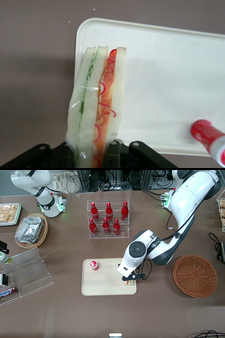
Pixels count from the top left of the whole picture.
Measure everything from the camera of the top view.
Find the distance between the spot at pixel (61,60) and the camera. about 27 centimetres
does the wrapped sandwich at pixel (96,105) sit closer to the lens than the spot at pixel (181,10) does yes
Depth of the spot at pixel (185,35) from the viewer? about 26 centimetres
How far back from the lens is the spot at pixel (215,141)? about 25 centimetres
